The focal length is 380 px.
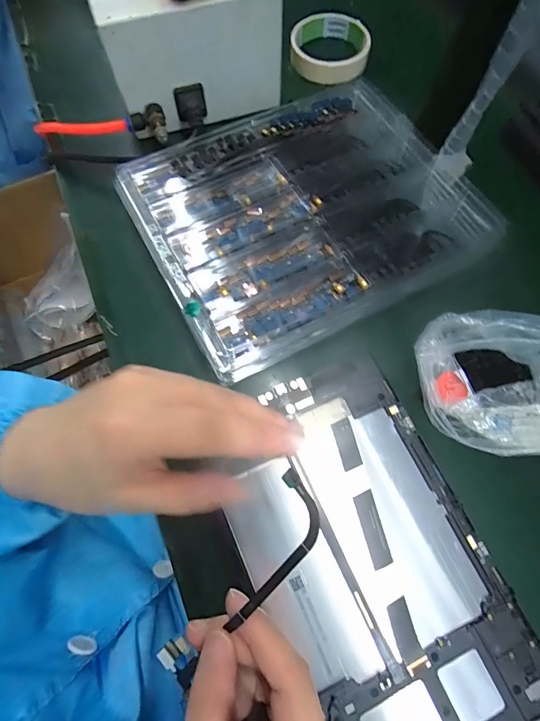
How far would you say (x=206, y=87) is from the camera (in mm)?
378

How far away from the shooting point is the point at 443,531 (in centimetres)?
24.7

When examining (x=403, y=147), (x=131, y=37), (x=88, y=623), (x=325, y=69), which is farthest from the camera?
(x=325, y=69)

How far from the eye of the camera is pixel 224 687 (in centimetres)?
15.1

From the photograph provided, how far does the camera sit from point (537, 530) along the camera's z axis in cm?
44.3

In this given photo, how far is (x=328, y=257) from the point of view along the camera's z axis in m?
0.316

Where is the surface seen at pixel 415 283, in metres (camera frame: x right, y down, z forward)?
(0.125, -0.066, 0.326)

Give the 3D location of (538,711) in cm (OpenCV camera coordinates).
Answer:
(15.2, 19.9, 21.6)

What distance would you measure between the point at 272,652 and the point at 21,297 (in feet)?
2.722

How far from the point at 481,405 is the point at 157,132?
36.7cm

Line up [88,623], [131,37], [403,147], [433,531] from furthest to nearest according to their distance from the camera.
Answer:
[403,147] → [131,37] → [88,623] → [433,531]

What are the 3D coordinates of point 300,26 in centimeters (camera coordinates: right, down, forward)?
(3.5, -38.4, 43.7)

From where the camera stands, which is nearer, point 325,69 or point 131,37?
point 131,37

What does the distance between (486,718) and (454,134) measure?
0.423 metres

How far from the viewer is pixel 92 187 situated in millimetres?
390

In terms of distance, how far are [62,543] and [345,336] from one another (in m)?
0.277

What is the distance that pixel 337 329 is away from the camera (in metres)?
0.321

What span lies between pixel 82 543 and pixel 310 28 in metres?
0.582

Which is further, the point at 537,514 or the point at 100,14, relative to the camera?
the point at 537,514

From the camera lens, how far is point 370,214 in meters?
0.332

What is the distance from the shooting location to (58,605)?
272 mm

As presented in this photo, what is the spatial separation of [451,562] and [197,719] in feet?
0.553

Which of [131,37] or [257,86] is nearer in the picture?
[131,37]
